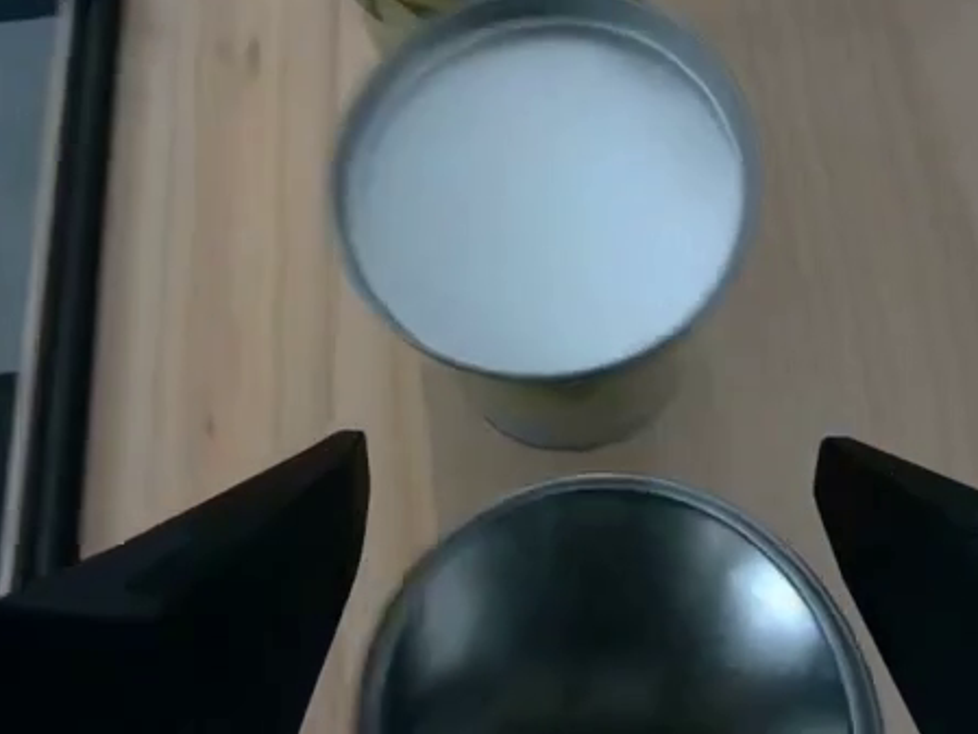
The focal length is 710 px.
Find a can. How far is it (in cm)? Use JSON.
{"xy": [545, 184], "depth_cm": 11.3}
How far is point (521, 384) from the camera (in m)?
0.10
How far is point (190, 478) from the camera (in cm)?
34.6
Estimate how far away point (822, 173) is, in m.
0.21
